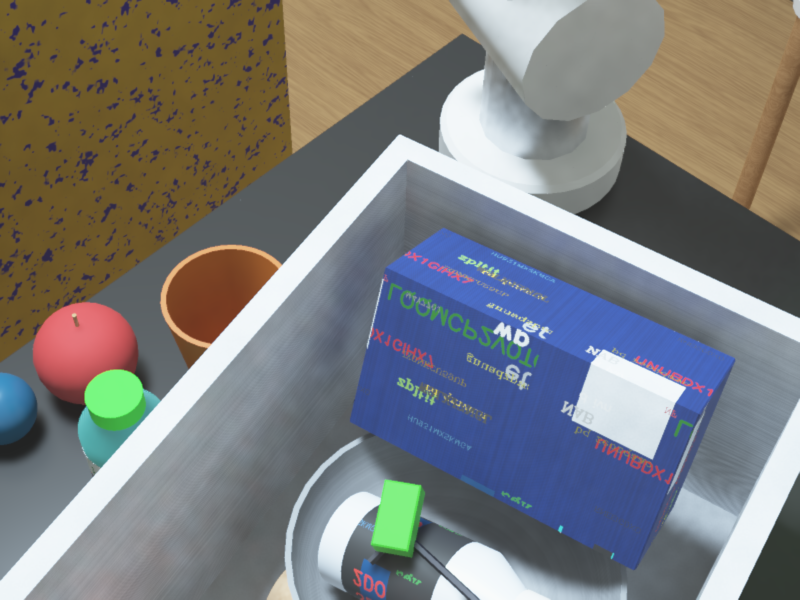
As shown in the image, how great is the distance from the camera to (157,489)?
56.0cm

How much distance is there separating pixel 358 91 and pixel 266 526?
1.363 m

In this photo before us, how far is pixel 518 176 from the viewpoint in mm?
830

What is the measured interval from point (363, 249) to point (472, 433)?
4.64 inches

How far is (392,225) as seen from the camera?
2.217ft

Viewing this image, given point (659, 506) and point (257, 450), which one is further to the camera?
point (257, 450)

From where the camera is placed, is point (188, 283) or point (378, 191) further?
point (188, 283)

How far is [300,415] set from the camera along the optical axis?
682 millimetres

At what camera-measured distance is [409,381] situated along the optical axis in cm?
61.8

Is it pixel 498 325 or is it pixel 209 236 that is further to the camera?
pixel 209 236

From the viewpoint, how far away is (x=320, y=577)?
24.54 inches

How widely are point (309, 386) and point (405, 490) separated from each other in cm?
12.0

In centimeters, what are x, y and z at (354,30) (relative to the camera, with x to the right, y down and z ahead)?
(-7.8, -46.0, 207.1)

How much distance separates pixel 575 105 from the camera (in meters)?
0.779

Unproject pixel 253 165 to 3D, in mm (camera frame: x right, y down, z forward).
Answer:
(-153, -141, 1271)

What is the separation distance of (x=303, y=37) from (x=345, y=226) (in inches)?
59.03

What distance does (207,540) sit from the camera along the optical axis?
643mm
